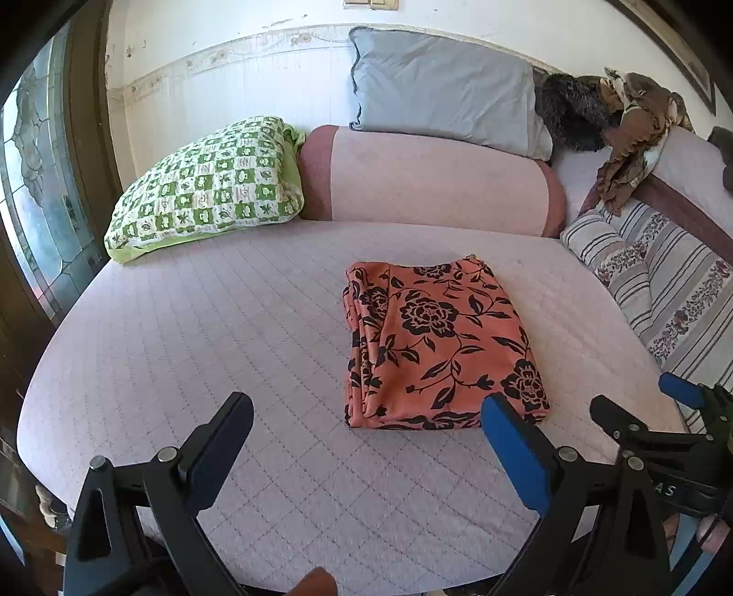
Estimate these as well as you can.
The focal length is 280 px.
Measure the straight-line distance from the orange floral cloth near x=440, y=344 to the quilted bed near x=183, y=321.
Options: 382mm | 837mm
Answer: 382mm
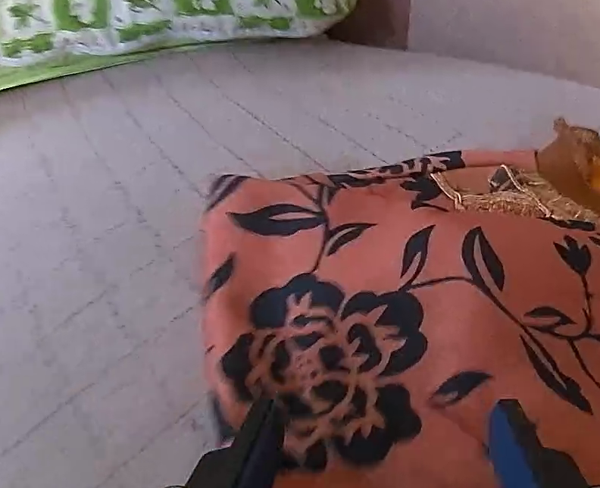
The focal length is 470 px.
Measure the straight-line distance from the pale pink bed near x=7, y=300 to the surface at x=185, y=89.
Options: 186mm | 84mm
Answer: 186mm
